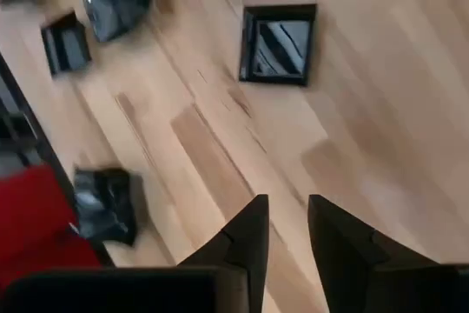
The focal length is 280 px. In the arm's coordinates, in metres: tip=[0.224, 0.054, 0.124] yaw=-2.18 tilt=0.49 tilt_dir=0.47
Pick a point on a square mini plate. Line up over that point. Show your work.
Square mini plate: at (278, 27)
Going straight down, the gripper lands at: (349, 160)
Error right in the picture: about -0.059 m
Error up in the picture: about 0.107 m
Picture right, in the arm's axes = (cos(yaw), sin(yaw)) = (cos(-2.18), sin(-2.18)) = (-0.572, -0.820)
Picture up, in the arm's axes = (-sin(yaw), cos(yaw)) = (0.820, -0.572)
Move = error right * picture right + error up * picture up = -0.059 * (-0.572, -0.820) + 0.107 * (0.820, -0.572) = (0.121, -0.013) m
Target = tip + move = (0.224, 0.054) + (0.121, -0.013) = (0.345, 0.041) m
Distance to move = sqrt(0.121^2 + (-0.013)^2) = 0.122 m
Lined up already (within 0.02 m)? 0.122 >= 0.02, so no
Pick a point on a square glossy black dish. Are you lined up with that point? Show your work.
Square glossy black dish: at (63, 33)
Going straight down, the gripper lands at: (349, 160)
Error right in the picture: about -0.316 m
Error up in the picture: about 0.130 m
Picture right, in the arm's axes = (cos(yaw), sin(yaw)) = (cos(-2.18), sin(-2.18)) = (-0.572, -0.820)
Picture up, in the arm's axes = (-sin(yaw), cos(yaw)) = (0.820, -0.572)
Move = error right * picture right + error up * picture up = -0.316 * (-0.572, -0.820) + 0.130 * (0.820, -0.572) = (0.287, 0.185) m
Target = tip + move = (0.224, 0.054) + (0.287, 0.185) = (0.511, 0.239) m
Distance to move = sqrt(0.287^2 + 0.185^2) = 0.341 m
Lined up (within 0.02 m)? 0.341 >= 0.02, so no
